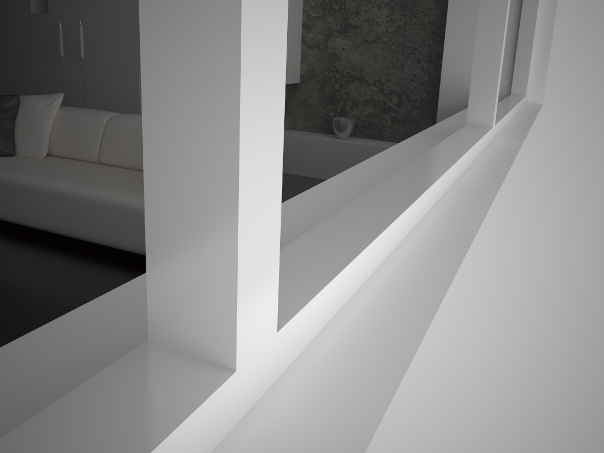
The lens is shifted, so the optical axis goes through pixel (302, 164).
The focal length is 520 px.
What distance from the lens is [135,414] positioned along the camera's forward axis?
44cm

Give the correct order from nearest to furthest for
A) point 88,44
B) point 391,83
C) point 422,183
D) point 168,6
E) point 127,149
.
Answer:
point 168,6
point 422,183
point 127,149
point 391,83
point 88,44

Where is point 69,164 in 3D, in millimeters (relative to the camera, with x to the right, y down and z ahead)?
(-1601, 1, 3583)

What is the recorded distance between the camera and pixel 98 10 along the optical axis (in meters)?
5.86

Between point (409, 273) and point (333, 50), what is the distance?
4.30 meters

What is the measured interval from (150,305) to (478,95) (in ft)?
6.40

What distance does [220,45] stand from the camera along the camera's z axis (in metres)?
0.44

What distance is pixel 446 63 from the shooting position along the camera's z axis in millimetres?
4267

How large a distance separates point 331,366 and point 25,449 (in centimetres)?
33

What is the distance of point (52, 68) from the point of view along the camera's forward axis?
6.35 meters

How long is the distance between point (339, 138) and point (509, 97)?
1.62 metres

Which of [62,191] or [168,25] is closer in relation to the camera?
[168,25]

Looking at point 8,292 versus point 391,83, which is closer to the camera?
point 8,292

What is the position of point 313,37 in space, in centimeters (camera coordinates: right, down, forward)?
(11, -123, 505)

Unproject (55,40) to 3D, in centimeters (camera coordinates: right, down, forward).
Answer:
(-296, -148, 625)

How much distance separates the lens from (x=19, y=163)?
11.5ft

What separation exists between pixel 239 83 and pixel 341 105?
183 inches

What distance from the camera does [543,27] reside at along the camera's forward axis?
3903 millimetres

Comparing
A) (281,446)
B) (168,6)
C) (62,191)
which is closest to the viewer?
(168,6)

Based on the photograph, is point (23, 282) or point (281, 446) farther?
point (23, 282)

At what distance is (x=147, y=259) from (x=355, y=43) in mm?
4563

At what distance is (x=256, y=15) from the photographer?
0.44 m

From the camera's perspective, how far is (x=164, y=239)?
1.67 ft
